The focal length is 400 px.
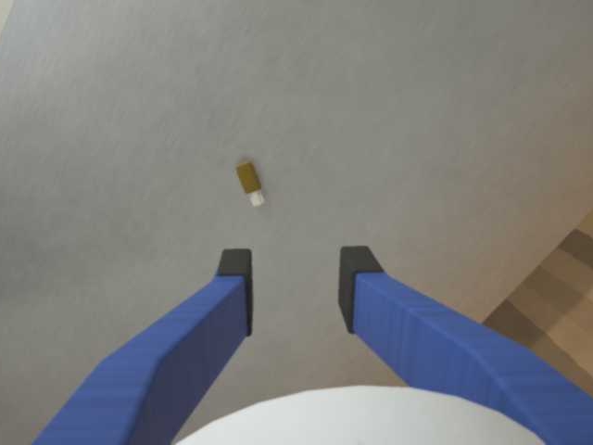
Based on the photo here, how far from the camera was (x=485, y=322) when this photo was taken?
2.370ft

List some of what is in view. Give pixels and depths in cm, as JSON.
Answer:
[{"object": "plug", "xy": [250, 182], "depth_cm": 37.9}]

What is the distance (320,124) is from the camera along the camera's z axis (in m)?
0.380

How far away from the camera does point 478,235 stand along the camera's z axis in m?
0.439

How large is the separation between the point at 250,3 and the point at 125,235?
251 mm

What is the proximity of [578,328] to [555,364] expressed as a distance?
61 millimetres

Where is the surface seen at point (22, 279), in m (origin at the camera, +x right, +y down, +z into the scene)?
(-0.290, 0.060, 0.406)

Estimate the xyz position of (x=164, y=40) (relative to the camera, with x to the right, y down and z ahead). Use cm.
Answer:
(-11.5, -15.8, 34.0)

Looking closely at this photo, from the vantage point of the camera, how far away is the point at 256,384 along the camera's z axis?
0.484 m

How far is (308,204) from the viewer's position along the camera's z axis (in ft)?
1.336

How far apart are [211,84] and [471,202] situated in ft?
0.940

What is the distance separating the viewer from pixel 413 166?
0.404m

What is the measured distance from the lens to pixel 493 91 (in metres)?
0.385

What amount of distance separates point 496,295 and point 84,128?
1.545ft

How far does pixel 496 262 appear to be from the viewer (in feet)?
1.488
